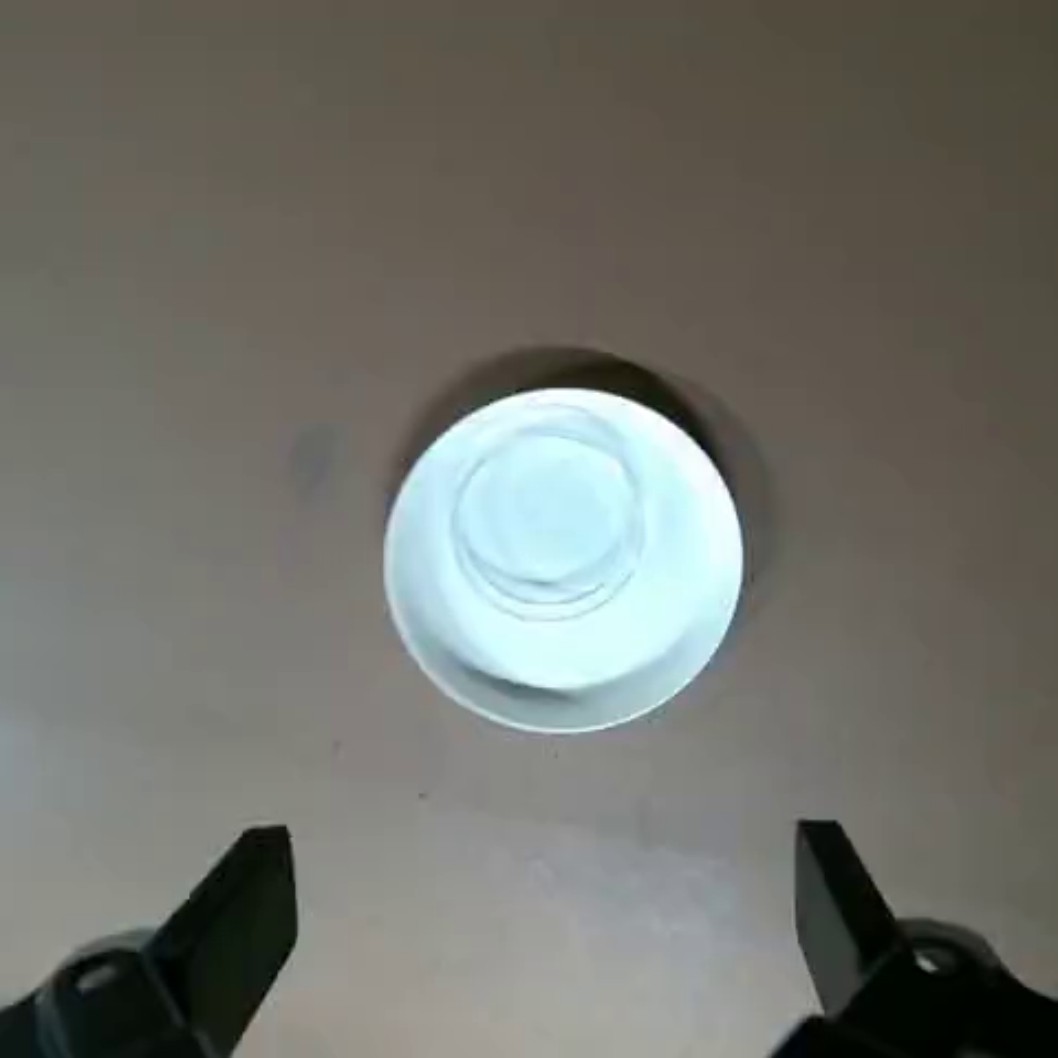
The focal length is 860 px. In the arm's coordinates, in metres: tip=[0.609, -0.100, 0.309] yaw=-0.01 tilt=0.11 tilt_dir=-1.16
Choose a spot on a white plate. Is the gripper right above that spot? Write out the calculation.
White plate: at (563, 538)
Spot straight below the gripper: (557, 514)
Offset right in the picture ≈ 0.002 m
Offset up in the picture ≈ -0.014 m
Picture right, in the arm's axes = (cos(yaw), sin(yaw)) = (cos(-0.01), sin(-0.01)) = (1.000, -0.010)
Picture up, in the arm's axes = (-sin(yaw), cos(yaw)) = (0.010, 1.000)
Move = offset right × picture right + offset up × picture up = 0.002 × (1.000, -0.010) + (-0.014) × (0.010, 1.000) = (0.002, -0.014) m
Target = tip + move = (0.609, -0.100) + (0.002, -0.014) = (0.611, -0.114) m
Length of the move = √(0.002² + (-0.014)²) = 0.014 m
Lined up (within 0.02 m)? 0.014 < 0.02, so yes
